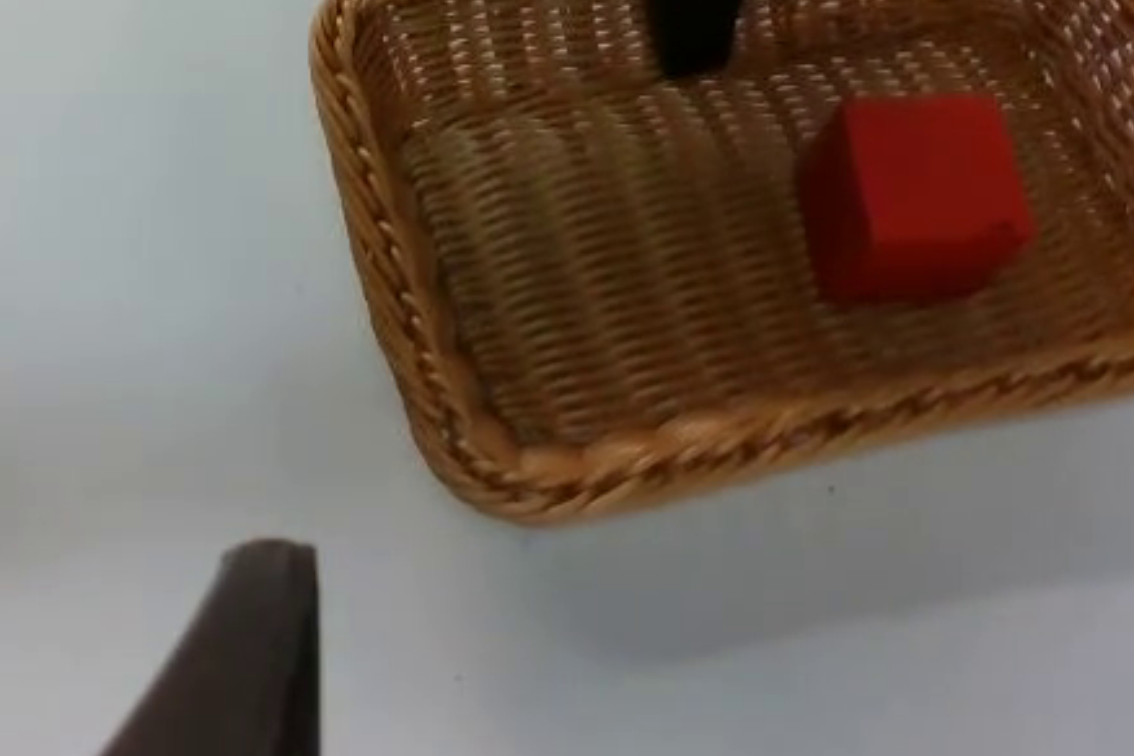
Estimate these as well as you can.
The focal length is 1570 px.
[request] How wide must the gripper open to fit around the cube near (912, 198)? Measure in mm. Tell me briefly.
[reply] roughly 69 mm
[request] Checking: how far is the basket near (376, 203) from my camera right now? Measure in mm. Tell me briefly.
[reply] Around 470 mm.
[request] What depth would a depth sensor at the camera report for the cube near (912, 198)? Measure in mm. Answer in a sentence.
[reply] It's roughly 478 mm from the lens.
